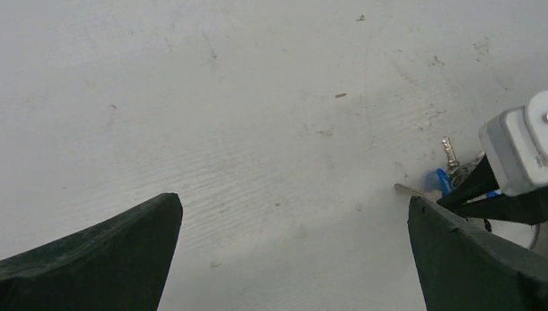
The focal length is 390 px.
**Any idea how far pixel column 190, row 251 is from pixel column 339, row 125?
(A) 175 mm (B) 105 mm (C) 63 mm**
A

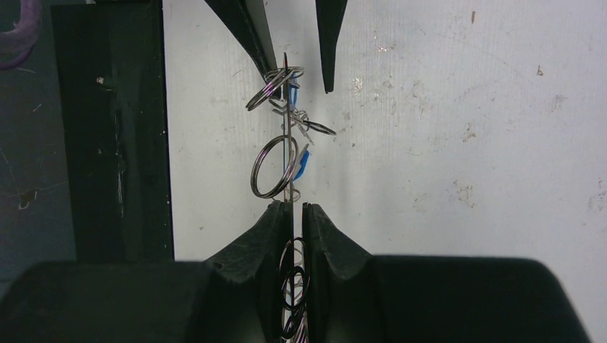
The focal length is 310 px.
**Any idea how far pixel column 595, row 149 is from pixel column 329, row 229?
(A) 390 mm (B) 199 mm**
A

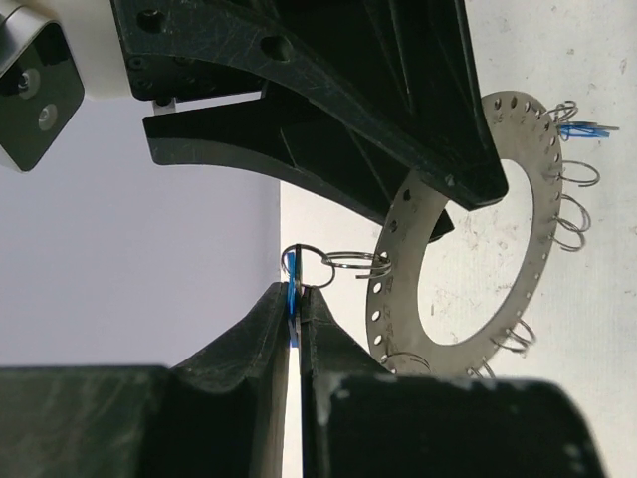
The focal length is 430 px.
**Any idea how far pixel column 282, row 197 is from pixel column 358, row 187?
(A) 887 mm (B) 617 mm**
B

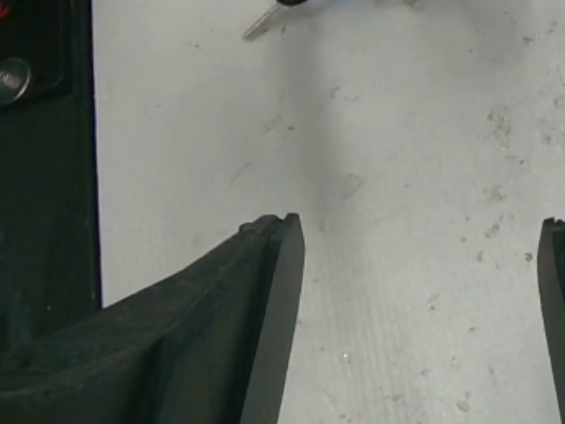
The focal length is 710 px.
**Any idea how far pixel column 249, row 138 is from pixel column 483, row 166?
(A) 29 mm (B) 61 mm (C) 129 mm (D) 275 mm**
C

